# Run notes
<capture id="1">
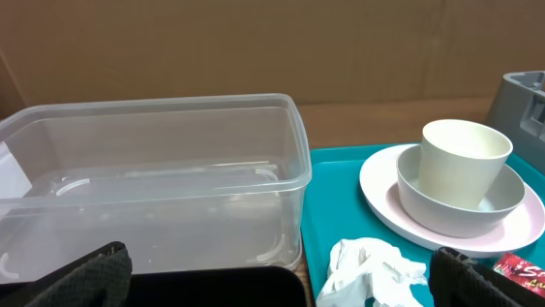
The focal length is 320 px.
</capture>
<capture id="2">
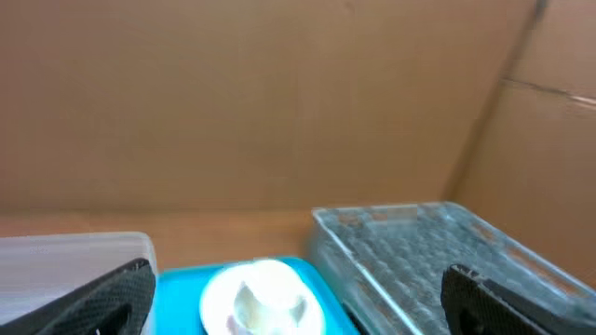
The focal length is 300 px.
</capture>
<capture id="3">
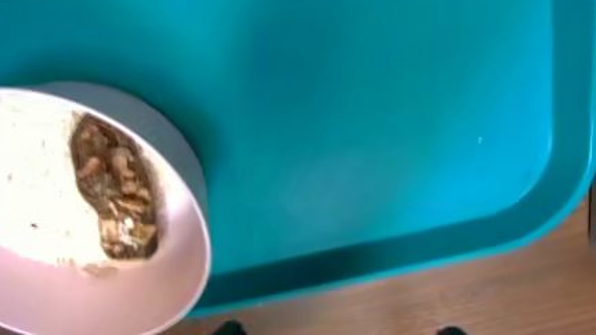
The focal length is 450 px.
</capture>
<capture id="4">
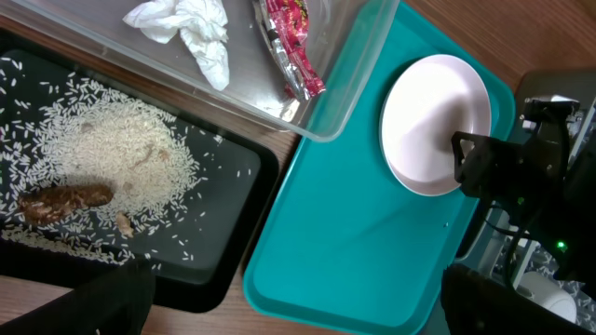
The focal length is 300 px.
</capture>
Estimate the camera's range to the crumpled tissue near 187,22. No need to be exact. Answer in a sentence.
The scene depth at the crumpled tissue near 187,22 is 25 cm.
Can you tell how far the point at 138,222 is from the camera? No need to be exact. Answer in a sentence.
From the lens, the point at 138,222 is about 31 cm away.
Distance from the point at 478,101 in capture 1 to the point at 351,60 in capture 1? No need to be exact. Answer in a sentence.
Between the point at 351,60 in capture 1 and the point at 478,101 in capture 1, the distance is 28 cm.
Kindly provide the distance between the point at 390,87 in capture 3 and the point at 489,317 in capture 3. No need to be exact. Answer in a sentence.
The Euclidean distance from the point at 390,87 in capture 3 to the point at 489,317 in capture 3 measures 16 cm.
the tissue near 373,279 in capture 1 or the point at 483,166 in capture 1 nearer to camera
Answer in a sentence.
In the depth comparison of the tissue near 373,279 in capture 1 and the point at 483,166 in capture 1, the closer one is the tissue near 373,279 in capture 1.
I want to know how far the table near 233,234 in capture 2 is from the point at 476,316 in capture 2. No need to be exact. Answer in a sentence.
The real-world distance between the table near 233,234 in capture 2 and the point at 476,316 in capture 2 is approximately 61 cm.
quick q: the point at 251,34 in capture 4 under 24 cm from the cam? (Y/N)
N
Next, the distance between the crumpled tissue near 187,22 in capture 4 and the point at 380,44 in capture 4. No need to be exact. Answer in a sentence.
The crumpled tissue near 187,22 in capture 4 and the point at 380,44 in capture 4 are 17 cm apart.
